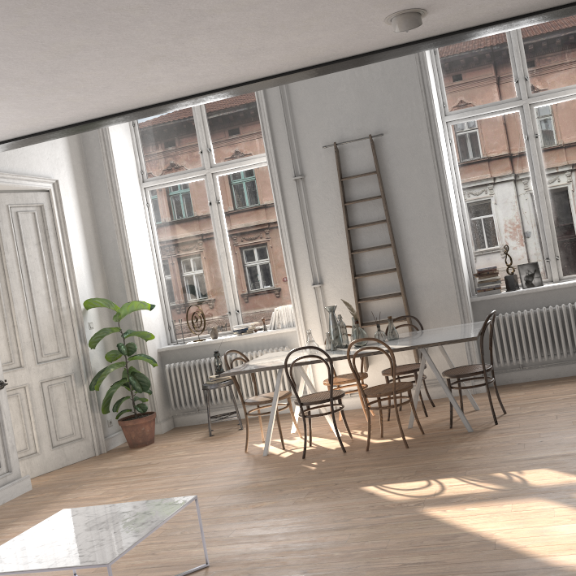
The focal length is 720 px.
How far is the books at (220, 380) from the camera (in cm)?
772.5
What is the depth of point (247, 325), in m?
8.22
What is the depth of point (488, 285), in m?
7.59
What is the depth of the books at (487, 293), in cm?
759.1
